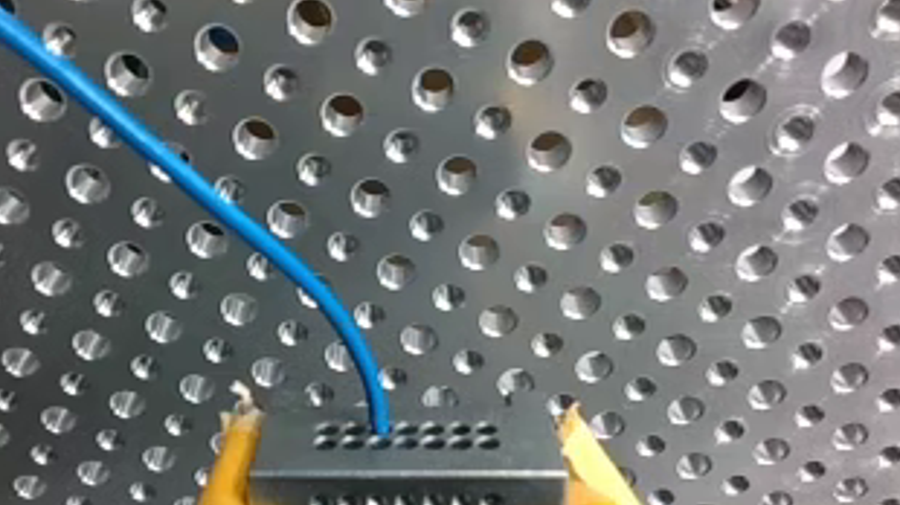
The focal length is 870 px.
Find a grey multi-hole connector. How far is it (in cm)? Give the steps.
Position in the image: (451, 480)
Endpoints: (250, 476), (563, 468)
Apparent size = √((563 − 250)² + (476 − 468)²) = 313 px
Real size ≈ 4.1 cm
Distance from the camera = focal length × real size ÷ apparent size = 870 × 4.1 ÷ 313 = 11.4 cm
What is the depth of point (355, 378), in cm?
22.5
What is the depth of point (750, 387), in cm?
22.3
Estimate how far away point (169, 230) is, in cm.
20.2
